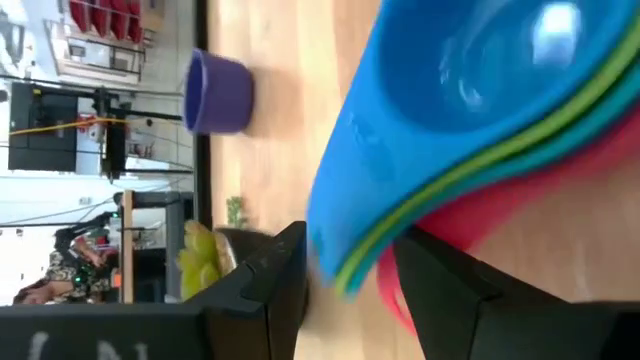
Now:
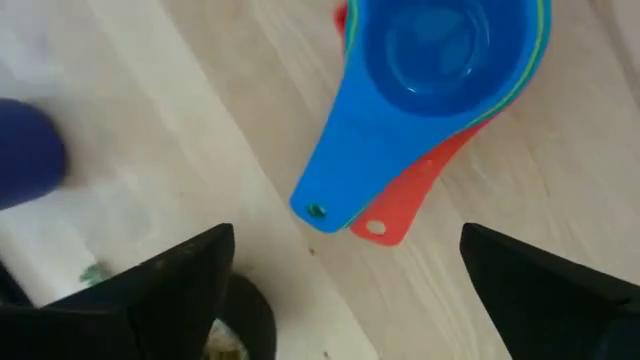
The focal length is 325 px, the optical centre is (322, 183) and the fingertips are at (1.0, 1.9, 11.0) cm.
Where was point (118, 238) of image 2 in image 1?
[253, 183]
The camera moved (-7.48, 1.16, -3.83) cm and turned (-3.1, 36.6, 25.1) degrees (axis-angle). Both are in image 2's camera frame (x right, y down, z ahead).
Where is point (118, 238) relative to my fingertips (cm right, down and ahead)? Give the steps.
Match in image 1: (253, 183)
Lens distortion: small
Without the rotation = (253, 183) rotated by (3.1, -36.6, -25.1) degrees = (-29, 264)
Shift in x = -29 − 118 = -147 px
Pixels from centre = -29 − 322 = -351 px
Depth = (focal length × move right − pixels from centre × move ahead) / shift = (325 × (-7.48) − (-351) × (-3.83)) / (-147) = (-2431 − 1344.33) / (-147) = -3775.33 / (-147) = 25.7 cm
Right of the camera ≈ -16.4 cm
Down from the camera ≈ 4.4 cm
From the fingertips = (right, down, depth) − fingertips = (-16.4, 4.4, 25.7) − (1.0, 1.9, 11.0) = (-17.4, 2.5, 14.7) cm
If I closed now, would that point be between the fingertips? no
